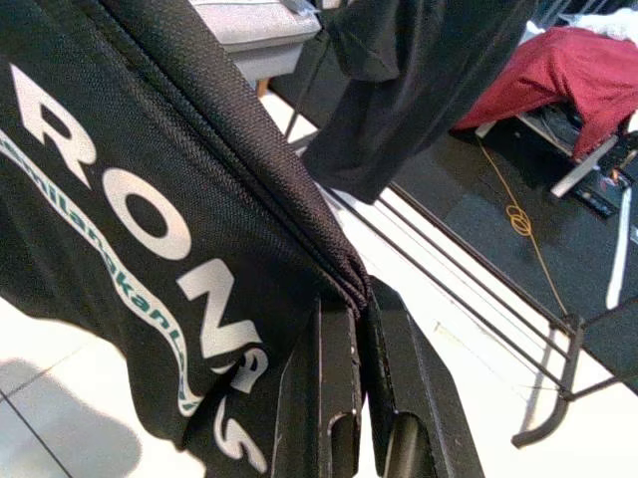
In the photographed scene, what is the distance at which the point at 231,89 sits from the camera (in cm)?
8.3

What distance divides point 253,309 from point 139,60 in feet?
0.260

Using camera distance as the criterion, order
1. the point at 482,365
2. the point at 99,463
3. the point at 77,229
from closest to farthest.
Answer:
the point at 77,229 → the point at 99,463 → the point at 482,365

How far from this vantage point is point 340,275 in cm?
8.7

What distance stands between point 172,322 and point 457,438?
16.1 cm

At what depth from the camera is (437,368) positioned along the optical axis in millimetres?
76

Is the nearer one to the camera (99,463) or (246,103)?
(246,103)

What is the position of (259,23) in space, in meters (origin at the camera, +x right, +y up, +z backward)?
(-0.151, 0.542, -1.015)

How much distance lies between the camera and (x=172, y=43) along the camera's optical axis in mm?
80

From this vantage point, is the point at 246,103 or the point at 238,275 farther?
the point at 238,275

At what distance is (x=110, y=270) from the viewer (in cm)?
20.8

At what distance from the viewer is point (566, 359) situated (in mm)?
1005

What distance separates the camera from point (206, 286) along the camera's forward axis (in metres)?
0.139

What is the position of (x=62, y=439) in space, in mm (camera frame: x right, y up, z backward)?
(-427, -340, -664)

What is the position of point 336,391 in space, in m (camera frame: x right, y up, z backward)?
(0.003, -0.026, -0.068)

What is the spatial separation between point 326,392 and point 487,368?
108.6cm

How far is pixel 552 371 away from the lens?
1.065m

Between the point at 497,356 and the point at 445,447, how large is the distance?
1122 mm

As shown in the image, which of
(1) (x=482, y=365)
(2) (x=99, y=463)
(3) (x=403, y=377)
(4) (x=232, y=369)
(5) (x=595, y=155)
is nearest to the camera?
(3) (x=403, y=377)

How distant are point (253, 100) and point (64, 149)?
118 millimetres

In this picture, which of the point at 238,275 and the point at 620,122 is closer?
the point at 238,275

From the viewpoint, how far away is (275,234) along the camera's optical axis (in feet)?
0.325

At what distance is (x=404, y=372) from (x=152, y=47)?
80mm
